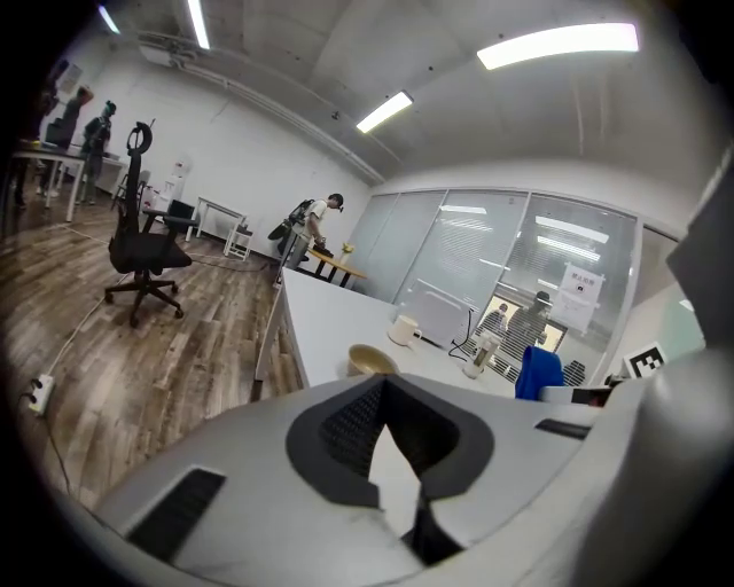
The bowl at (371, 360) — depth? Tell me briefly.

It's roughly 0.36 m from the lens.

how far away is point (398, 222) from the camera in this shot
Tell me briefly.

The camera is 2.81 m from point (398, 222).

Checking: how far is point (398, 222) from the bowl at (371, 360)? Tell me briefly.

It comes to 2.78 m.

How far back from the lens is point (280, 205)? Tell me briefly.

About 3.00 m.

